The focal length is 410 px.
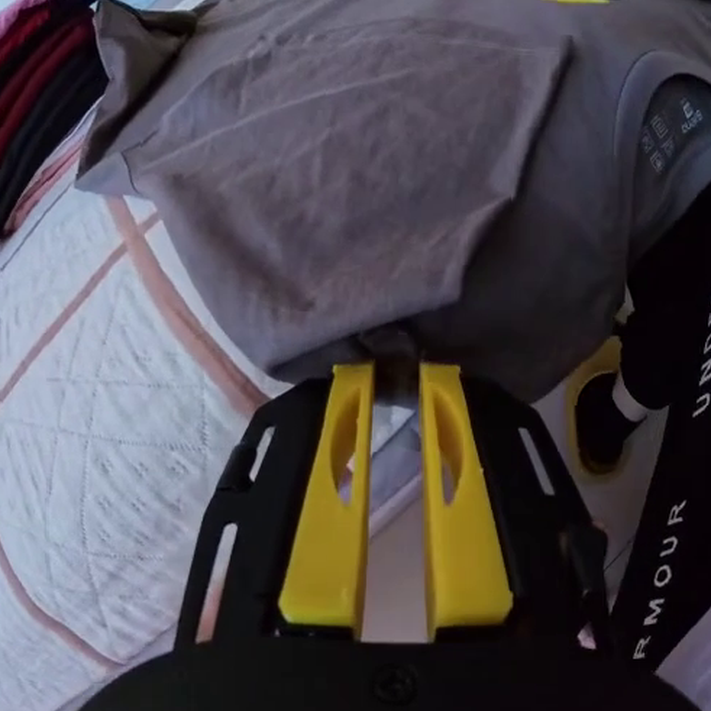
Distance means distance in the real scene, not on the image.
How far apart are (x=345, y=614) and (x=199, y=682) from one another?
2.6cm

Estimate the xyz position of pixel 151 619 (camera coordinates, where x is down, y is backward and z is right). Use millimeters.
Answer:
(150, -187, -121)

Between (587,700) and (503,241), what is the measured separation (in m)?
0.179

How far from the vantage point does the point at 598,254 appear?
19.7cm

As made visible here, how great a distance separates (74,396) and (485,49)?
0.309m

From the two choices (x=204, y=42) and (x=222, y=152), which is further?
(x=204, y=42)

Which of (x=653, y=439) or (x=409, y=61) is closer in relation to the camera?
(x=409, y=61)

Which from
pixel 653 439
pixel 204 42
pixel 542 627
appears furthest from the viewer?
pixel 653 439

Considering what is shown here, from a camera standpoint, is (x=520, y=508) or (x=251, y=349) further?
(x=251, y=349)

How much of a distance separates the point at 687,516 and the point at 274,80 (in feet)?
1.142

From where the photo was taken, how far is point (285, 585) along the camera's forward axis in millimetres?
64

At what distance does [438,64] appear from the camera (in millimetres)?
196

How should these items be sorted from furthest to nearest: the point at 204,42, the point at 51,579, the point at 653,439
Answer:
1. the point at 653,439
2. the point at 204,42
3. the point at 51,579

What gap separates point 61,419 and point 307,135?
207 mm

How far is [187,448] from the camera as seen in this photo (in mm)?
182

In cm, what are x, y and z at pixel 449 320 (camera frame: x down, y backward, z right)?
(-1.6, -17.7, 4.2)

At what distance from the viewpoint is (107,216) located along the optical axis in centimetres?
25.4

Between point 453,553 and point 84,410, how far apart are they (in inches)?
8.14

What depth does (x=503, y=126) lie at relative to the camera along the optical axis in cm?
17.9

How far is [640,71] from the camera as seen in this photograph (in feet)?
0.607

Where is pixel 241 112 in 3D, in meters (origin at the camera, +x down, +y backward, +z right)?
(-0.155, -0.229, -0.074)

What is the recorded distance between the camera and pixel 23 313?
0.832ft

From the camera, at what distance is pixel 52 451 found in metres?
0.190
